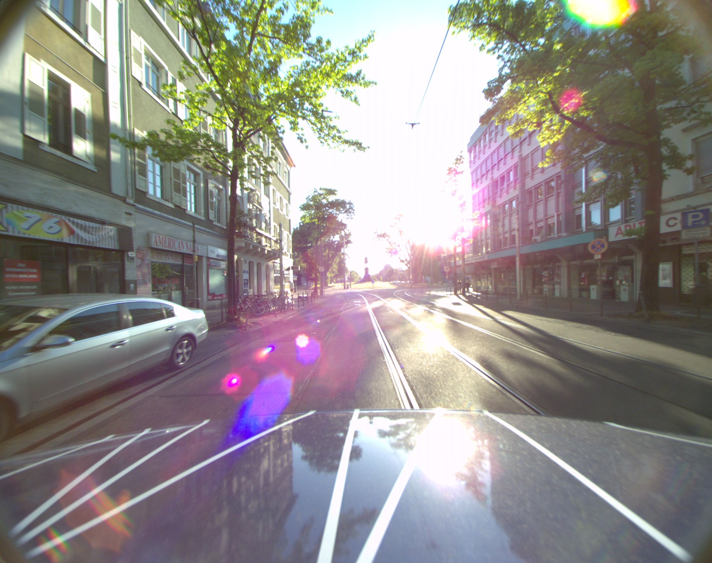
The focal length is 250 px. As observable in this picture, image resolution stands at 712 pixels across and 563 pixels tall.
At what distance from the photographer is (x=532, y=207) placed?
2154cm

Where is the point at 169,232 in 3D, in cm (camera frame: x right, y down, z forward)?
(-855, -235, 1136)

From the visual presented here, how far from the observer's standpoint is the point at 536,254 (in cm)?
2102

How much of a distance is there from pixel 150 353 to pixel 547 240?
66.5 ft

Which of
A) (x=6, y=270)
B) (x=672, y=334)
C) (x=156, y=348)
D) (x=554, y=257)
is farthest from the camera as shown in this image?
(x=554, y=257)

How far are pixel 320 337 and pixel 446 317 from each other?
5.41 metres

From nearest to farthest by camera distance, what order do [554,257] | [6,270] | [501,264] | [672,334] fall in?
[6,270] < [672,334] < [554,257] < [501,264]

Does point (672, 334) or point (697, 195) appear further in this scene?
point (697, 195)

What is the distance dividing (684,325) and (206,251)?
765 inches

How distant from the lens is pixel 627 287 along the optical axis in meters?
14.0

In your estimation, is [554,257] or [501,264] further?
[501,264]

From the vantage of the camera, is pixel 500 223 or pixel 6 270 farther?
pixel 500 223

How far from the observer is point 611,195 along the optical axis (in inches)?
391

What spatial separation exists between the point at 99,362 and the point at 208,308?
11.9 metres

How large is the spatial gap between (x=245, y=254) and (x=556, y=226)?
77.0ft

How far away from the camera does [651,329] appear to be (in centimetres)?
705

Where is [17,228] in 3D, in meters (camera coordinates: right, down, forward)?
(-8.20, -1.33, 6.03)

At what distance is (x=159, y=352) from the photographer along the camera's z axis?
168 inches

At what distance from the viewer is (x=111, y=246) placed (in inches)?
327

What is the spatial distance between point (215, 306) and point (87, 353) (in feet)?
41.4

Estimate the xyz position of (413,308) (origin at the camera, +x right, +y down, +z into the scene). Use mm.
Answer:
(3002, 1283, 13444)

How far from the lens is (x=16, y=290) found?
6139 mm

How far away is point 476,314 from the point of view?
10.7m
